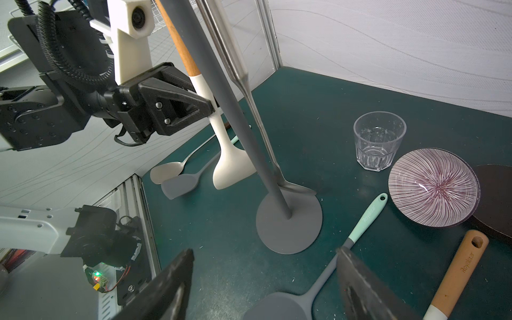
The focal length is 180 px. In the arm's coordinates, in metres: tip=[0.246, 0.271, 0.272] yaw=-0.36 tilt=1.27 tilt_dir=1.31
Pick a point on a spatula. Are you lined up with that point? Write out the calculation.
Spatula: at (281, 306)
Going straight down, the gripper lands at: (314, 319)
Error right in the picture ≈ -0.048 m
Error up in the picture ≈ 0.016 m
Picture right, in the arm's axes = (cos(yaw), sin(yaw)) = (cos(-0.36), sin(-0.36)) = (0.936, -0.352)
Picture up, in the arm's axes = (-sin(yaw), cos(yaw)) = (0.352, 0.936)
Move = error right × picture right + error up × picture up = -0.048 × (0.936, -0.352) + 0.016 × (0.352, 0.936) = (-0.039, 0.032) m
New position = tip + move = (0.246, 0.271) + (-0.039, 0.032) = (0.207, 0.303) m
Distance to move = √((-0.039)² + 0.032²) = 0.050 m
Lined up (within 0.02 m)? 0.050 ≥ 0.02, so no
